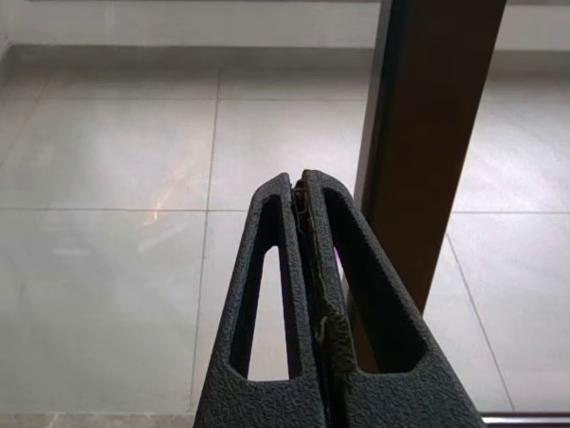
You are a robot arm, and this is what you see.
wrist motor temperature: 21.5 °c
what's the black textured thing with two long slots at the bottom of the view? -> it looks like the gripper's own pair of fingers, tapering to a closed tip.
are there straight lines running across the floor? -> yes, thin lines divide the pale floor into big rectangles.
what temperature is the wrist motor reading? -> the wrist motor is reading 21.5 °c.
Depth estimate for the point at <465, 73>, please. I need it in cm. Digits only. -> 56.3
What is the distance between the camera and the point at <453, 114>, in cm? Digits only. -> 58.7
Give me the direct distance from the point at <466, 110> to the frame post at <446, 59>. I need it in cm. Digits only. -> 5.9
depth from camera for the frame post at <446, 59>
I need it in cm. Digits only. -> 55.4
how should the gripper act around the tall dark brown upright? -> it looks like a fixed part of a frame, so steer around it gently rather than trying to grab or push it.
